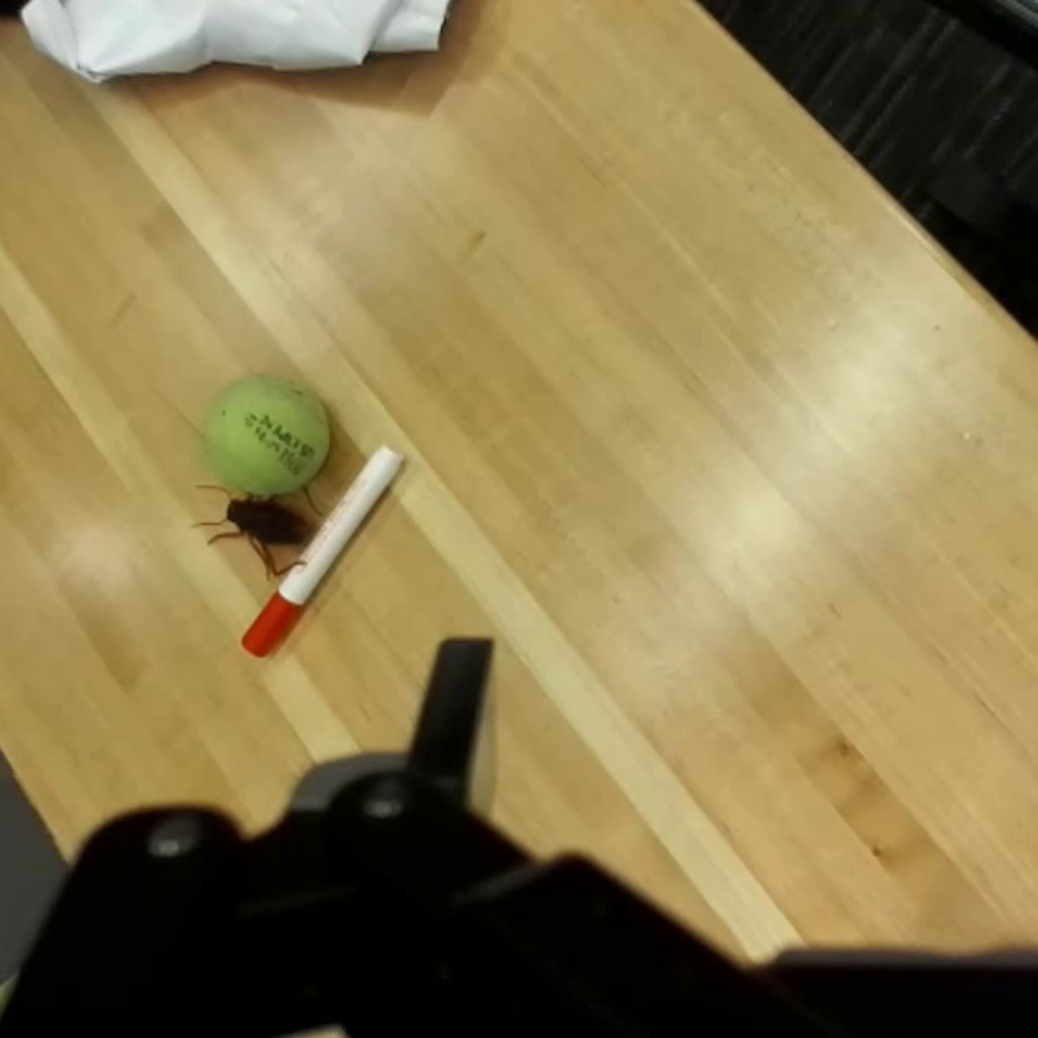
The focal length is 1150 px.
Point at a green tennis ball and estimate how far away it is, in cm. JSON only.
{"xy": [267, 436], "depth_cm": 57.8}
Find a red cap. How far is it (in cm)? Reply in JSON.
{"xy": [273, 621], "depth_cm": 62.1}
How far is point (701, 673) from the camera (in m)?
0.563
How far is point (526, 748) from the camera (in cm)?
59.2
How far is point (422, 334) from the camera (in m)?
0.619
